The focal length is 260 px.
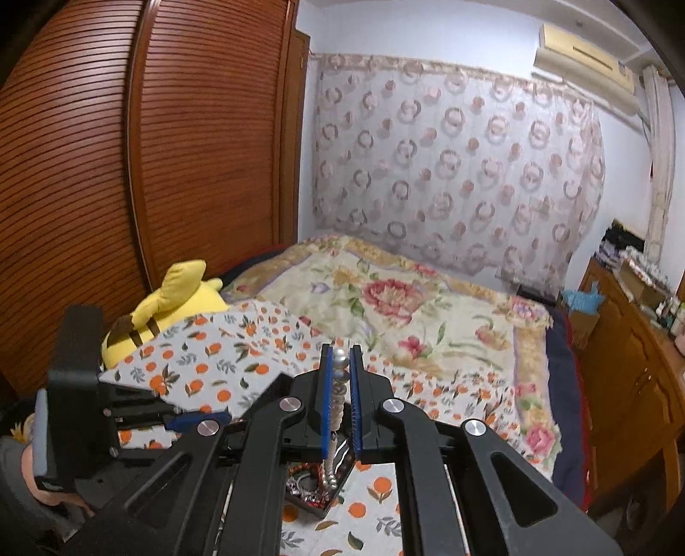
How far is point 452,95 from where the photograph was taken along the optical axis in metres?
1.361

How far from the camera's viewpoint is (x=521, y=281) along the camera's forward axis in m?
1.688

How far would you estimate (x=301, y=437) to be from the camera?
0.070 meters

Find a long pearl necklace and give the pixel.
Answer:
(339, 359)

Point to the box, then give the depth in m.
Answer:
(319, 488), 0.218 m

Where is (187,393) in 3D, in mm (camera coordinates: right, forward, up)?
(-224, 316, -153)

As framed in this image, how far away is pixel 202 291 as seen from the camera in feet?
2.133

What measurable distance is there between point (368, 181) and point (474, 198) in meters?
0.829

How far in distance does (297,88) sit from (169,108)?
1.418 meters

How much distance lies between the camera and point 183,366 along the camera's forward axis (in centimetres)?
35.5

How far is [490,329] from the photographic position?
0.945 m

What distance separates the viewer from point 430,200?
5.937ft

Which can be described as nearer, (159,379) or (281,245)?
(159,379)

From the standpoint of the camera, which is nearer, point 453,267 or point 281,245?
point 281,245

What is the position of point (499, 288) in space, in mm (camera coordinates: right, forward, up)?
(1264, 1836, 2)

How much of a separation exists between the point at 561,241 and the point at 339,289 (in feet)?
5.472

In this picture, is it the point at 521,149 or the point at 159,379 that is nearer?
the point at 159,379

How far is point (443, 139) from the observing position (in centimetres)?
155.7

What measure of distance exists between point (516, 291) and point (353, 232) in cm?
145.2

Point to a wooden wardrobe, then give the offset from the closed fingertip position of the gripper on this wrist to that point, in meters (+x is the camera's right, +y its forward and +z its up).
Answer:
(129,171), offset (-0.640, 0.411, 0.389)
